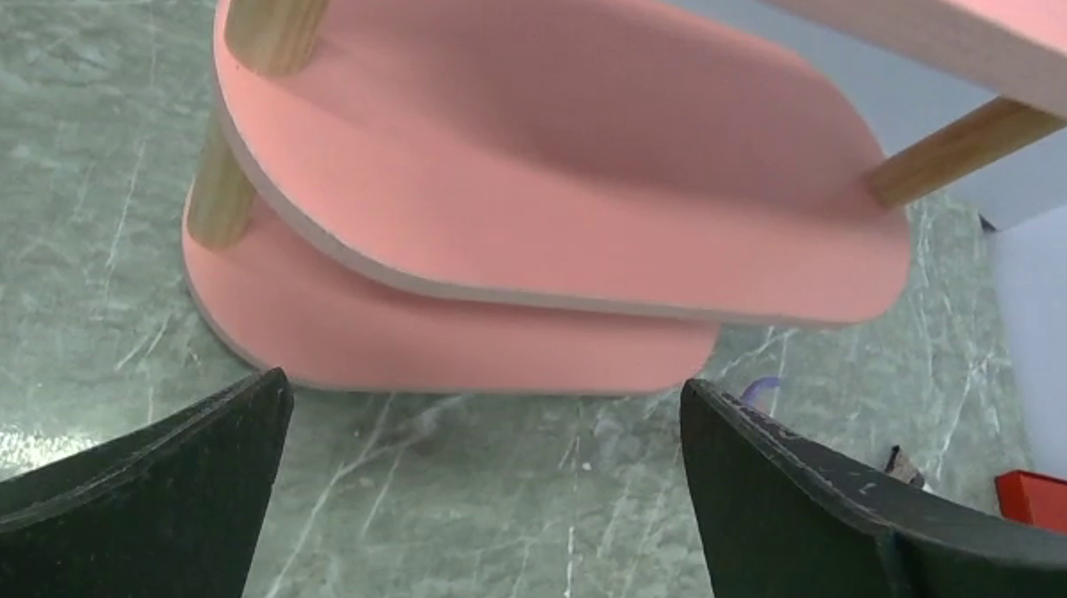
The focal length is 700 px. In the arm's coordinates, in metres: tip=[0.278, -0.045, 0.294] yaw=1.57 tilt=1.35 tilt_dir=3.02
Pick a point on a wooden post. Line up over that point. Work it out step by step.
Wooden post: pixel (1000, 127)
Spot straight below the gripper: (244, 527)
Error right in the picture: about 0.294 m
Error up in the picture: about 0.191 m
Picture right, in the arm's axes = (cos(yaw), sin(yaw)) = (cos(1.57), sin(1.57)) = (0.001, 1.000)
Picture up, in the arm's axes = (-sin(yaw), cos(yaw)) = (-1.000, 0.001)
Move = error right * picture right + error up * picture up = 0.294 * (0.001, 1.000) + 0.191 * (-1.000, 0.001) = (-0.191, 0.294) m
Target = tip + move = (0.278, -0.045) + (-0.191, 0.294) = (0.087, 0.249) m
Length of the move = sqrt((-0.191)^2 + 0.294^2) = 0.351 m
Lined up before the move (within 0.02 m)? 0.351 >= 0.02, so no
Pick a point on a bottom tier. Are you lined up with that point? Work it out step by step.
Bottom tier: pixel (280, 301)
Spot straight below the gripper: (244, 527)
Error right in the picture: about -0.006 m (as if seen from straight overhead; perspective puts the point's pixel right of the landing spot)
Error up in the picture: about 0.120 m
Picture right, in the arm's axes = (cos(yaw), sin(yaw)) = (cos(1.57), sin(1.57)) = (0.001, 1.000)
Picture up, in the arm's axes = (-sin(yaw), cos(yaw)) = (-1.000, 0.001)
Move = error right * picture right + error up * picture up = -0.006 * (0.001, 1.000) + 0.120 * (-1.000, 0.001) = (-0.120, -0.006) m
Target = tip + move = (0.278, -0.045) + (-0.120, -0.006) = (0.158, -0.051) m
Length of the move = sqrt((-0.120)^2 + (-0.006)^2) = 0.120 m
Lined up (within 0.02 m)? 0.120 >= 0.02, so no
